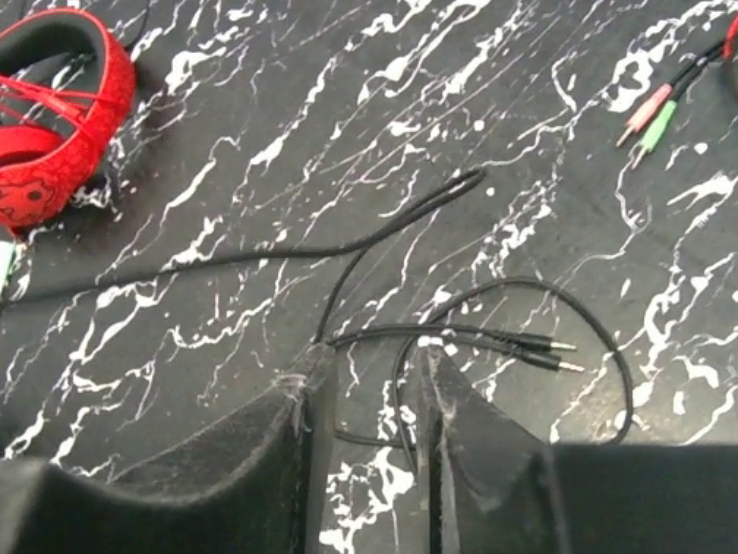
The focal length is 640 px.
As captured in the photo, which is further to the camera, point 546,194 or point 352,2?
point 352,2

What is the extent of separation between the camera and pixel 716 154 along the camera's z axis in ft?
1.174

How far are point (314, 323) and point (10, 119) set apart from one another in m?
0.349

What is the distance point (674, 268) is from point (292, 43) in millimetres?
325

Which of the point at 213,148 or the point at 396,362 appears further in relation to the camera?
the point at 213,148

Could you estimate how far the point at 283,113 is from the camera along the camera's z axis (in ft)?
1.569

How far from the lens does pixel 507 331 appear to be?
369mm

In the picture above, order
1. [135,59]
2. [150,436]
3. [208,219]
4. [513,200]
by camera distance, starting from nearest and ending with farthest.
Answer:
[513,200] → [150,436] → [208,219] → [135,59]

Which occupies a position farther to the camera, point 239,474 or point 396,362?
point 396,362

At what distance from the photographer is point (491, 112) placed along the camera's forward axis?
0.417 m

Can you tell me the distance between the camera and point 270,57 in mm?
498

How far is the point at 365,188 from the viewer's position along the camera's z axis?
17.10 inches

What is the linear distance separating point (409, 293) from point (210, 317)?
0.145 meters

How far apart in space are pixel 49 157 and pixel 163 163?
7.9cm

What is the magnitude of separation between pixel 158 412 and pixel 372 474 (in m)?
0.161

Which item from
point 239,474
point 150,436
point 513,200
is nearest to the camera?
point 239,474

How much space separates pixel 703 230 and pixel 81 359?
1.414ft

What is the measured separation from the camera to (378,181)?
432 millimetres

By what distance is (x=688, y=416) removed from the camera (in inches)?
12.74

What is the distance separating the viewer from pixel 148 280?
477mm

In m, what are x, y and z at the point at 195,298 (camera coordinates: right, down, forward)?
(-0.122, 0.015, 0.458)

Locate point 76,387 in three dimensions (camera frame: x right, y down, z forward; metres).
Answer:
(-0.212, 0.081, 0.473)

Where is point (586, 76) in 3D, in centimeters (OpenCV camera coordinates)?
(14.0, -12.8, 40.1)
